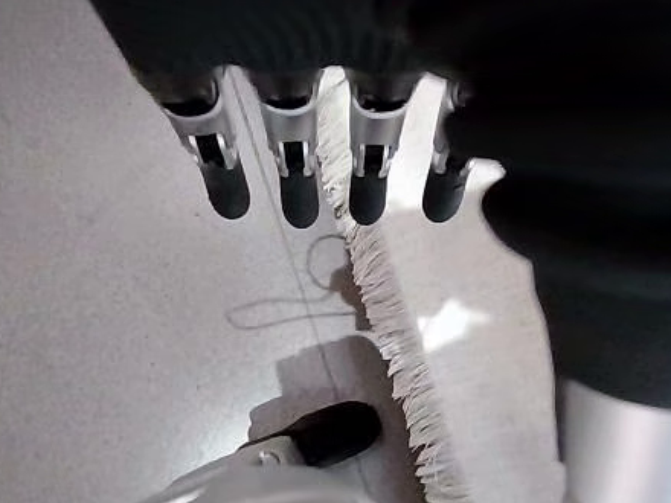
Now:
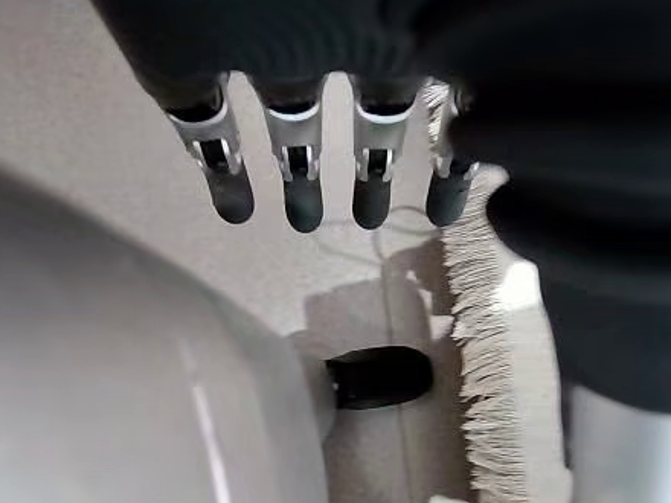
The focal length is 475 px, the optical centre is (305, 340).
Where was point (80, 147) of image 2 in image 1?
[5, 269]
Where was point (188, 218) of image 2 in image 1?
[126, 320]
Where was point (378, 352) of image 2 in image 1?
[329, 413]
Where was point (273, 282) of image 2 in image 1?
[219, 366]
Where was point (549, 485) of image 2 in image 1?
out of view
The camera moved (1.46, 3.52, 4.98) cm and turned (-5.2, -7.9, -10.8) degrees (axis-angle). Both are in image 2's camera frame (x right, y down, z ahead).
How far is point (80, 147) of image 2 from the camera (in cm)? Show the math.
Match in image 1: (5, 269)
Lens distortion: small
With the camera's turn undone = (5, 269) rotated by (5.2, 7.9, 10.8) degrees = (105, 184)
Disparity in y = 184 - 147 = 37 px
Pixels from centre = 184 - 340 = -156 px
Depth = (focal length · move down - pixels from centre · move ahead) / disparity = (475 · 3.52 - (-156) · 4.98) / 37 = (1672 - (-776.88)) / 37 = 2448.88 / 37 = 66.2 cm
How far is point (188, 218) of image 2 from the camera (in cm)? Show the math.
Match in image 1: (126, 320)
Lens distortion: small
With the camera's turn undone = (126, 320) rotated by (5.2, 7.9, 10.8) degrees = (206, 252)
Disparity in y = 252 - 218 = 34 px
Pixels from centre = 252 - 340 = -88 px
Depth = (focal length · move down - pixels from centre · move ahead) / disparity = (475 · 3.52 - (-88) · 4.98) / 34 = (1672 - (-438.24)) / 34 = 2110.24 / 34 = 62.1 cm
